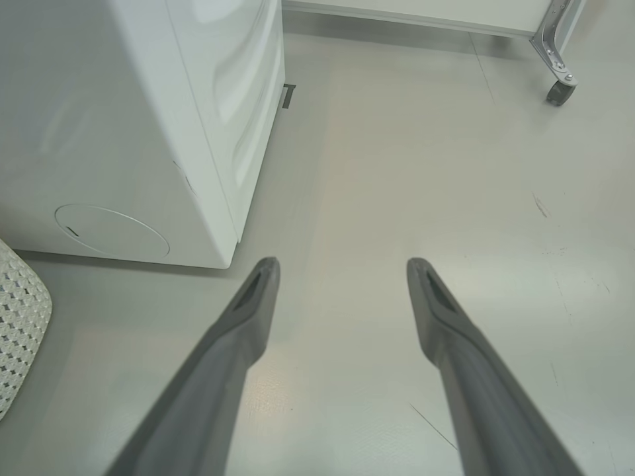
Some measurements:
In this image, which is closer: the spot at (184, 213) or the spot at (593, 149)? The spot at (184, 213) is nearer.
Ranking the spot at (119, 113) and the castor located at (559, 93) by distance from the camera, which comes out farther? Farther: the castor located at (559, 93)
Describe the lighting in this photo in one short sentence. The scene is fairly evenly lit, with soft reflections on the floor.
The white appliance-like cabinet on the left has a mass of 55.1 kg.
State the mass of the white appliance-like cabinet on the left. 55.1 kg
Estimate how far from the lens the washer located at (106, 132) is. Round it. 9 inches, roughly.
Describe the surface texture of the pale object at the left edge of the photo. A woven-looking pattern with small holes
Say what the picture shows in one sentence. Two dark gripper fingers point out over a smooth grey floor, with a white appliance-like cabinet and part of a woven-looking basket on the left and a wheeled leg at the top right.
